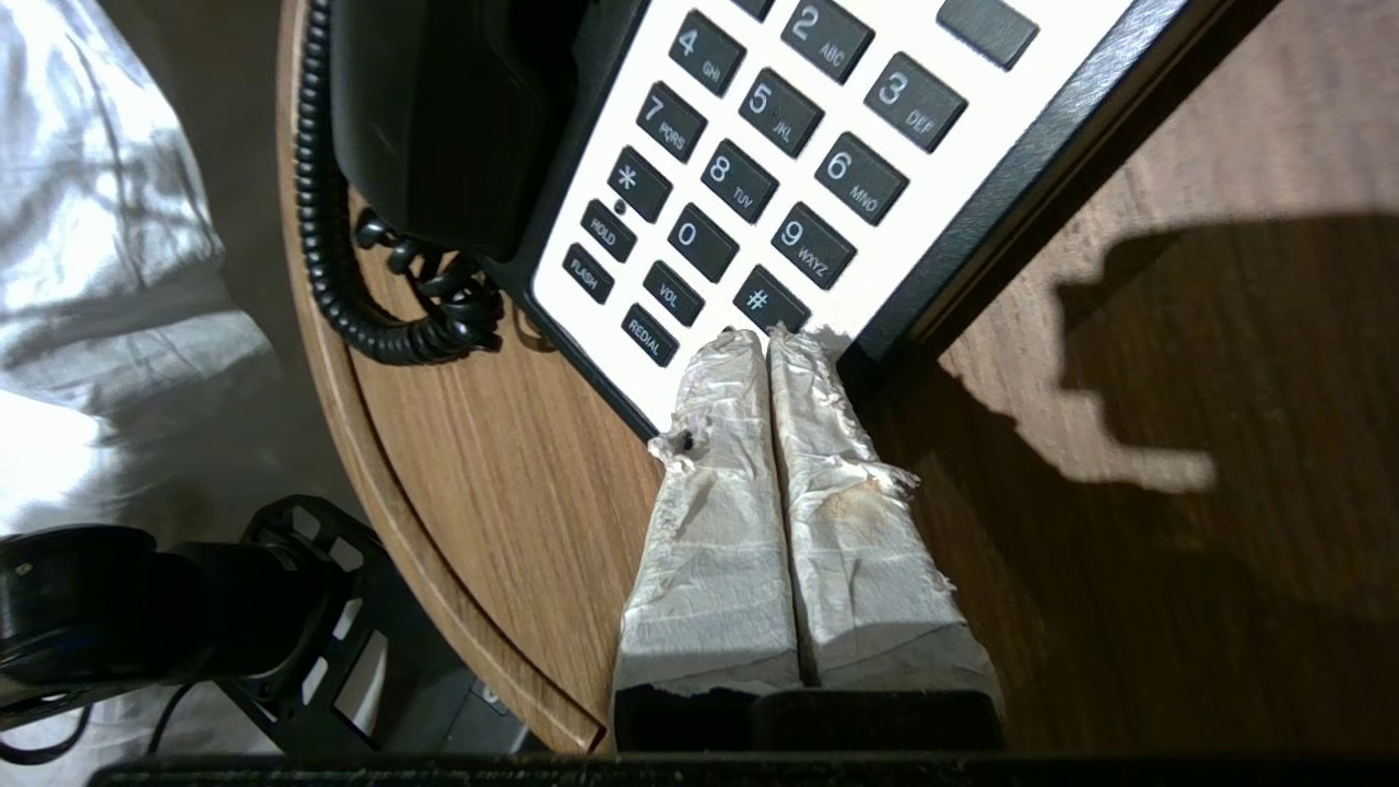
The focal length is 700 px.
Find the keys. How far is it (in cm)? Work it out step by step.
Location: (755, 180)
Edges: (711, 159), (766, 204)
Apparent size = sqrt((766 - 711)^2 + (204 - 159)^2) = 71 px
Actual size: about 1.4 cm
Depth = focal length * actual size / apparent size = 700 * 1.4 / 71 = 13.8 cm
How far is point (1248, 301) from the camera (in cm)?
12.9
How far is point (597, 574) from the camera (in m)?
0.222
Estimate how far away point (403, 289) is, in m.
0.250
